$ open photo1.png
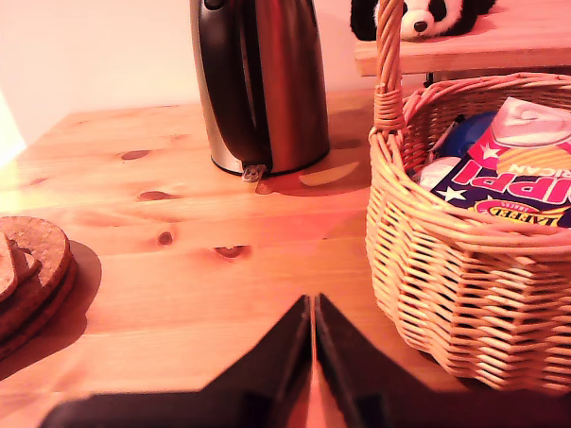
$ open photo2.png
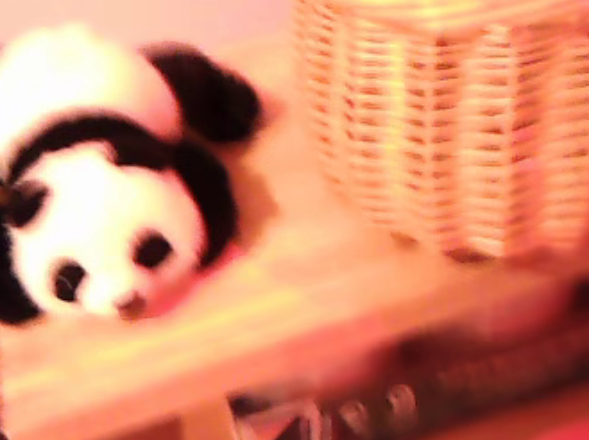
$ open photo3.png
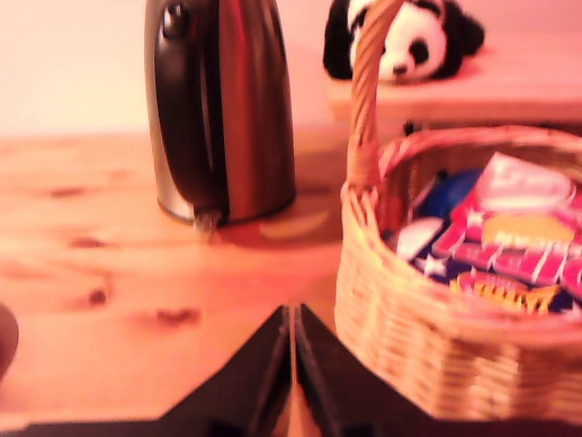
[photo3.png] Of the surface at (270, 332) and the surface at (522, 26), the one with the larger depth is the surface at (522, 26).
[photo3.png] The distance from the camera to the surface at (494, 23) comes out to 27.1 inches.
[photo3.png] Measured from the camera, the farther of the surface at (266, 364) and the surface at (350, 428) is the surface at (266, 364).
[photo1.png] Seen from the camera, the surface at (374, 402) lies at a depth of 2.4 inches.
